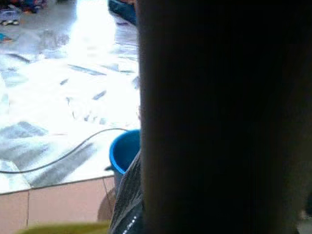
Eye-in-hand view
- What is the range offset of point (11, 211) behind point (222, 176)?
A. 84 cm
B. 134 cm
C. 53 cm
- A.
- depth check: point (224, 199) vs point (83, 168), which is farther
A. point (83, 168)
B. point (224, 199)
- A.
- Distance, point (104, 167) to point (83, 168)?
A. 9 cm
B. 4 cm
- A.
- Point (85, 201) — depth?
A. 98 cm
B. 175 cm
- A.
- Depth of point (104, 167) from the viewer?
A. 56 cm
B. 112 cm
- B.
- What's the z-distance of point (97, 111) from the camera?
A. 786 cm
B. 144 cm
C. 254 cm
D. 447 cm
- B.
